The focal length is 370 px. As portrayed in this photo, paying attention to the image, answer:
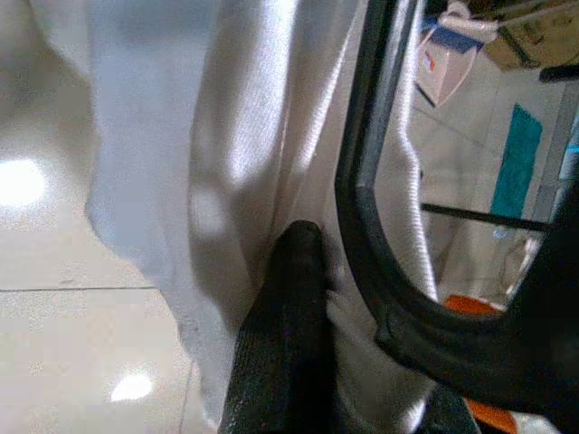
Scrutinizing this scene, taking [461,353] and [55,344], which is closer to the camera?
[461,353]

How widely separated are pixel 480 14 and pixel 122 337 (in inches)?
51.27

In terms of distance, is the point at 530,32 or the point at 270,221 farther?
the point at 530,32

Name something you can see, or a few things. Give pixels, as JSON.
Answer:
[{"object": "black hanger", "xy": [367, 181]}]

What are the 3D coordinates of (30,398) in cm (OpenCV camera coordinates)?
(-43.4, 31.1, 61.6)

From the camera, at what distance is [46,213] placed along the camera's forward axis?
1.930 ft

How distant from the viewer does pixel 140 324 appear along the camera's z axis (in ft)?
2.324

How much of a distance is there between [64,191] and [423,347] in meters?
0.662

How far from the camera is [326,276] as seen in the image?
72 millimetres

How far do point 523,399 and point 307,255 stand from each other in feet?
0.140

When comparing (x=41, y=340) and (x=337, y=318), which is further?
(x=41, y=340)

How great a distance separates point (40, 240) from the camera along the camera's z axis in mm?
589

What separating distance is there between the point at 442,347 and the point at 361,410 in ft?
0.061

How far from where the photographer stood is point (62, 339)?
0.631 meters

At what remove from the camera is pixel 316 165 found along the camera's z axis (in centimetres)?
8.3

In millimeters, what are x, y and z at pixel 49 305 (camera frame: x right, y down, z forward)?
(-401, 154, 611)

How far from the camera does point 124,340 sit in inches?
27.38

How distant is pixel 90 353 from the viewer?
0.662m
